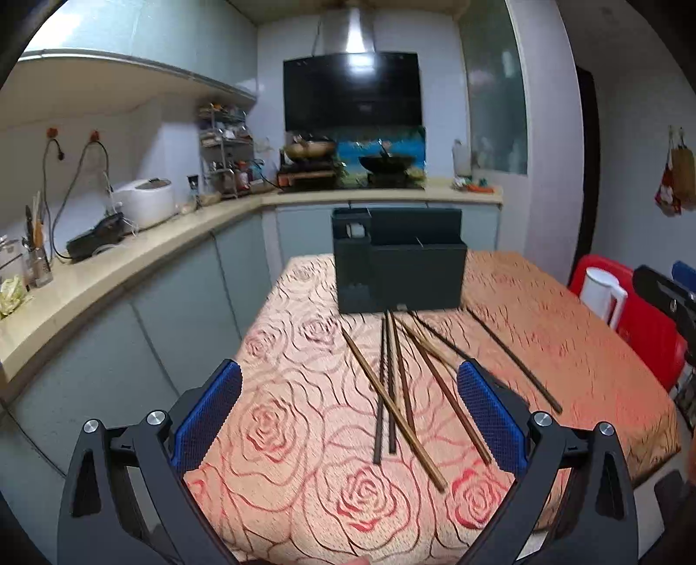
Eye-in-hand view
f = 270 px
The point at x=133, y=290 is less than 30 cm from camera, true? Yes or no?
No.
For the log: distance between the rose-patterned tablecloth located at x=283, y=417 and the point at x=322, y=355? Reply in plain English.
distance from the rose-patterned tablecloth located at x=283, y=417 to the point at x=322, y=355 is roughly 11.0 cm
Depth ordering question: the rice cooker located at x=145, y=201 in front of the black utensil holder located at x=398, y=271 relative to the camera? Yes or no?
No.
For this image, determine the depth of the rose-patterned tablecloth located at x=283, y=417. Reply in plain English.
The camera sees the rose-patterned tablecloth located at x=283, y=417 at a depth of 25.7 cm.
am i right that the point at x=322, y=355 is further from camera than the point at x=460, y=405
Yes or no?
Yes.
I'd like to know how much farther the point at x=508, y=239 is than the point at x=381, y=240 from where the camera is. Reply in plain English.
The additional distance from the camera to the point at x=508, y=239, beyond the point at x=381, y=240, is 65.4 cm.
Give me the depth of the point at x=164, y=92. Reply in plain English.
The point at x=164, y=92 appears at a camera distance of 78.6 cm.
